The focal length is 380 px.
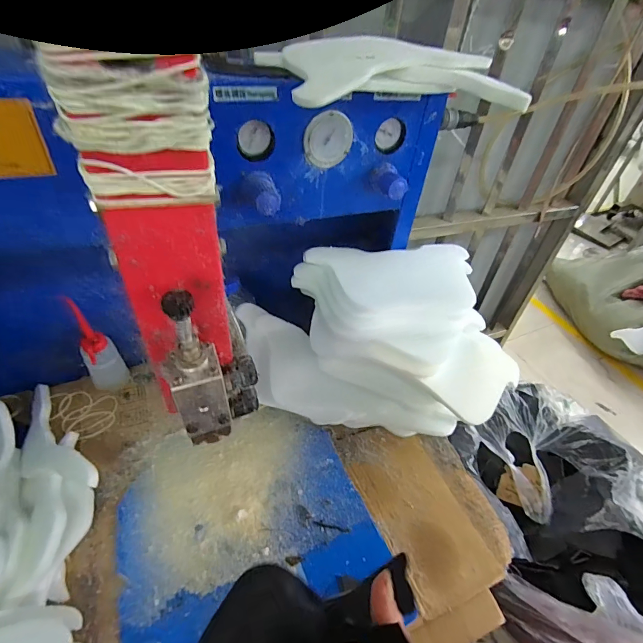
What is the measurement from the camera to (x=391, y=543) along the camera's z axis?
18.86 inches

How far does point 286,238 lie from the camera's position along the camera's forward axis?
23.92 inches

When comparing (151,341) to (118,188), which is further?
(151,341)

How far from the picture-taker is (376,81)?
1.214 feet

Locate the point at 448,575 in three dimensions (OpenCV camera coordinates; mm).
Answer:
(156, 310, 464)

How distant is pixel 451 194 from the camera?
72.7 cm

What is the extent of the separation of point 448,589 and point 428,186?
646 millimetres

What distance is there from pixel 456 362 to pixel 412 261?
0.153m

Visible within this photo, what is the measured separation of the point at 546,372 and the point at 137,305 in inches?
67.51

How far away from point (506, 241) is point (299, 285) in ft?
1.932

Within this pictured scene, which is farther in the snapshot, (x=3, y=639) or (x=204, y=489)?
(x=204, y=489)

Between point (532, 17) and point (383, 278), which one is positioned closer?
point (383, 278)

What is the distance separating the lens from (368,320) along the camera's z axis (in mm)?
497

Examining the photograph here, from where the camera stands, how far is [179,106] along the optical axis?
17.6 centimetres

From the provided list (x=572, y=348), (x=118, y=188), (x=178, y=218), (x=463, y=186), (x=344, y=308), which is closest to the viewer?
(x=118, y=188)

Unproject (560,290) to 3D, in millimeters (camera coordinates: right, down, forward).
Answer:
(1187, -152, 1886)

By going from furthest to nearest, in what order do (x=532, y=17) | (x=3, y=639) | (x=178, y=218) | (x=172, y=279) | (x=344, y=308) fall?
(x=532, y=17), (x=344, y=308), (x=3, y=639), (x=172, y=279), (x=178, y=218)

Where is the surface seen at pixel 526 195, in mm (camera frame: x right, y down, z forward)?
(436, -268, 809)

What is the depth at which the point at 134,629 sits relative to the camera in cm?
39.8

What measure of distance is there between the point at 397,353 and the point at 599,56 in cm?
64.1

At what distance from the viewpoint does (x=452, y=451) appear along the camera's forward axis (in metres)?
0.601

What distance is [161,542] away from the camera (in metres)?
0.456

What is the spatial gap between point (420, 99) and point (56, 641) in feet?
2.094
